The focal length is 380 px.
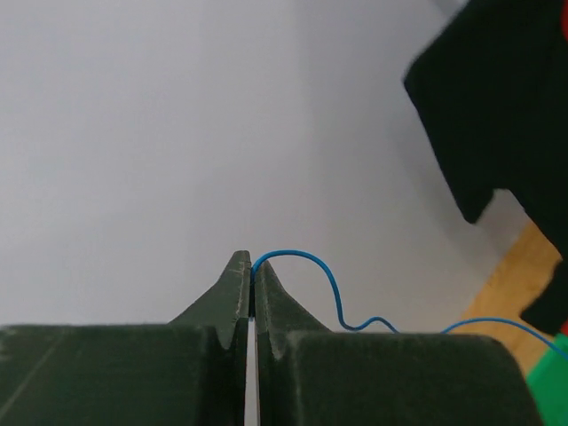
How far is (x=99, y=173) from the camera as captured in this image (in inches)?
20.56

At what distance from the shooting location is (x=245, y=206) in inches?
23.16

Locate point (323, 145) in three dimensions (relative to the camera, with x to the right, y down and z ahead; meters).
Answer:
(0.061, -0.105, 0.609)

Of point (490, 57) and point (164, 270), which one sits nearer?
point (490, 57)

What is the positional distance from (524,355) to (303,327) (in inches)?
25.83

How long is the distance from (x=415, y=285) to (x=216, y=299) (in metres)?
0.655

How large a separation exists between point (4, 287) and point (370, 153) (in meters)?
0.583

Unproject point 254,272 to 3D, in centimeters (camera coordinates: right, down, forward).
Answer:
(-1.0, 1.9, 12.2)

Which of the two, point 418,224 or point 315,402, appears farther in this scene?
point 418,224

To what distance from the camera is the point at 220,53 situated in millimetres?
546

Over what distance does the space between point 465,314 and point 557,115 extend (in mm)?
385

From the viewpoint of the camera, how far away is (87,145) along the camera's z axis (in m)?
0.513

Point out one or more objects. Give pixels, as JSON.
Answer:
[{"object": "thin blue wire", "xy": [295, 252]}]

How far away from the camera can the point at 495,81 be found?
0.472m

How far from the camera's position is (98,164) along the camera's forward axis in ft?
1.708

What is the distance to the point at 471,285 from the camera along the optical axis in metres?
0.726

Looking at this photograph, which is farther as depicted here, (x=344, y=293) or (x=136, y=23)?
(x=344, y=293)

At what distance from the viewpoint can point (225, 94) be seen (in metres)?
0.556
